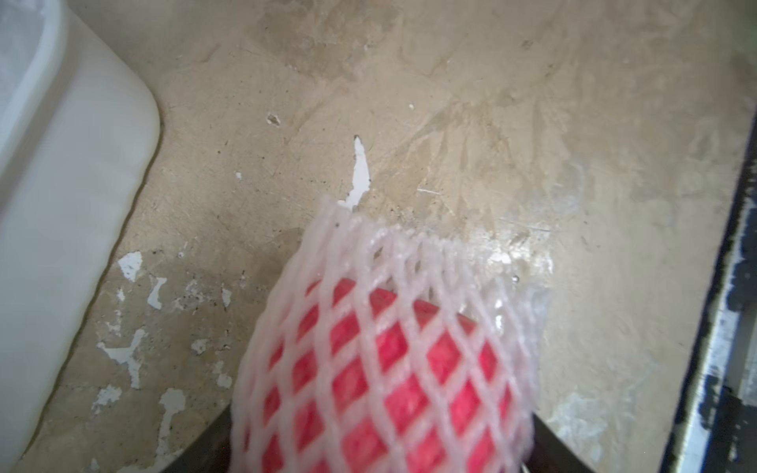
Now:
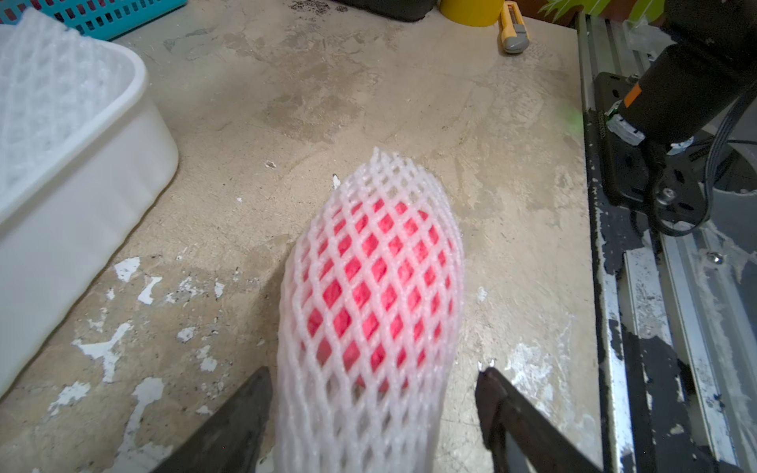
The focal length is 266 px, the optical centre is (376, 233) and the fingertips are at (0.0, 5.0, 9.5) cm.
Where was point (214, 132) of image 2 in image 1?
[199, 65]
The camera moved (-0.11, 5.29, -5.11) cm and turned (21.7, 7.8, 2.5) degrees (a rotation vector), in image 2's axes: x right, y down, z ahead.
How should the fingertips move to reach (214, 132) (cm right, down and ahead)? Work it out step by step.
Match in image 1: (199, 65)
Lens distortion: small
Without the rotation = (199, 65) rotated by (-21.7, -7.8, -2.5) degrees = (168, 182)
Parallax in y = 182 - 132 = 50 px
Pixels from centre = 182 - 233 = -51 px
Depth = (focal length * move down - pixels from centre * move ahead) / parallax = (266 * 5.29 - (-51) * (-5.11)) / 50 = (1407.14 - 260.61) / 50 = 1146.53 / 50 = 22.9 cm
Right of the camera ~ -14.0 cm
Down from the camera ~ -8.2 cm
From the fingertips = (right, down, depth) - fingertips = (-14.0, -8.2, 22.9) - (0.0, 5.0, 9.5) = (-14.0, -13.2, 13.4) cm
Between the fingers? no
